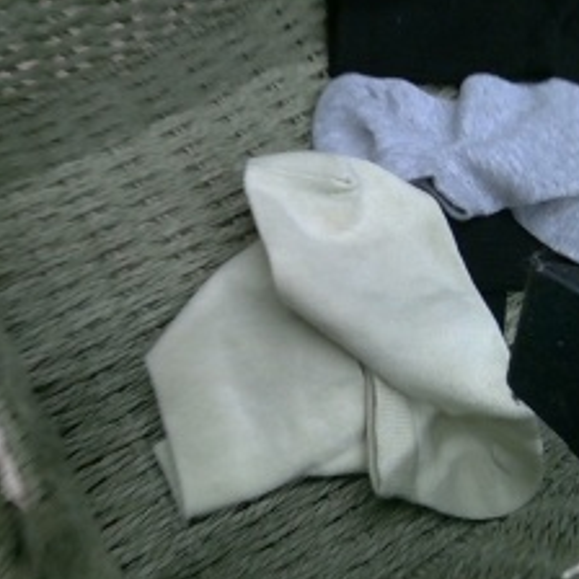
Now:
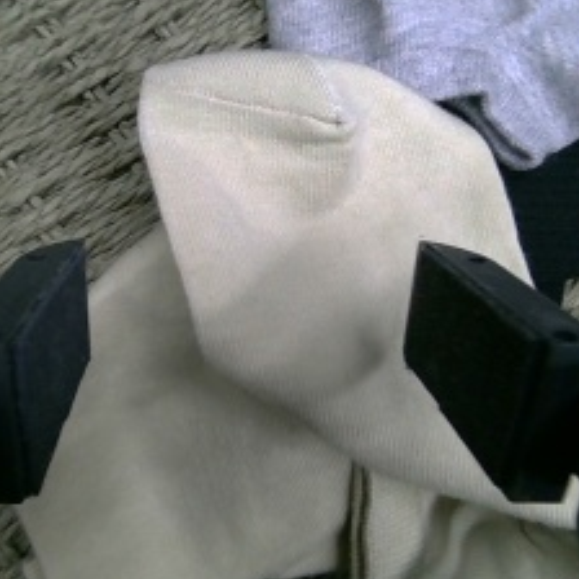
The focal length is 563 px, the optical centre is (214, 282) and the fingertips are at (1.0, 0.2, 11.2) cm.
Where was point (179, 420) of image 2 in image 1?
[258, 353]
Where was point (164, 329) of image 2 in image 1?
[250, 297]
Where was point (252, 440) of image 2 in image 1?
[303, 363]
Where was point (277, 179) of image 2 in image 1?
[317, 212]
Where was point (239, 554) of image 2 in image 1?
[292, 442]
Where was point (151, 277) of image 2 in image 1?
[244, 268]
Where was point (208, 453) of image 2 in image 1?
[275, 373]
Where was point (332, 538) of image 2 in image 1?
[355, 437]
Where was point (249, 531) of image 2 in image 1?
[300, 426]
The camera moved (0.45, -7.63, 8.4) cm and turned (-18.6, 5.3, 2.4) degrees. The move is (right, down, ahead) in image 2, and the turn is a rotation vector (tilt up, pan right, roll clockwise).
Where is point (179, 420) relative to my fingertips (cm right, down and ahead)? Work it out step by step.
Same point in image 1: (258, 353)
Lens distortion: small
With the camera's turn undone = (258, 353) rotated by (18.6, -5.3, -2.4) degrees = (205, 168)
Disparity in y = 168 - 420 = -252 px
Pixels from centre = 168 - 282 = -114 px
Depth = (focal length · move down - pixels from centre · move ahead) / disparity = (563 · (-7.63) - (-114) · 8.4) / (-252) = (-4295.69 - (-957.6)) / (-252) = -3338.09 / (-252) = 13.2 cm
Right of the camera = (x - centre x) · depth / focal length = (179 - 214) · 13.2 / 563 = -0.8 cm
Down from the camera = (y - centre y) · depth / focal length = (420 - 282) · 13.2 / 563 = 3.2 cm
From the fingertips = (right, down, depth) - fingertips = (-0.8, 3.2, 13.2) - (1.0, 0.2, 11.2) = (-1.8, 3.0, 2.0) cm
Would closing now pinch that exact spot? no
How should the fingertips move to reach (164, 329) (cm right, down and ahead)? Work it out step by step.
Same point in image 1: (250, 297)
Lens distortion: small
With the camera's turn undone = (250, 297) rotated by (18.6, -5.3, -2.4) degrees = (195, 109)
Disparity in y = 109 - 329 = -220 px
Pixels from centre = 109 - 282 = -173 px
Depth = (focal length · move down - pixels from centre · move ahead) / disparity = (563 · (-7.63) - (-173) · 8.4) / (-220) = (-4295.69 - (-1453.2)) / (-220) = -2842.49 / (-220) = 12.9 cm
Right of the camera = (x - centre x) · depth / focal length = (164 - 214) · 12.9 / 563 = -1.1 cm
Down from the camera = (y - centre y) · depth / focal length = (329 - 282) · 12.9 / 563 = 1.1 cm
From the fingertips = (right, down, depth) - fingertips = (-1.1, 1.1, 12.9) - (1.0, 0.2, 11.2) = (-2.1, 0.9, 1.7) cm
Would closing now pinch that exact spot? maybe
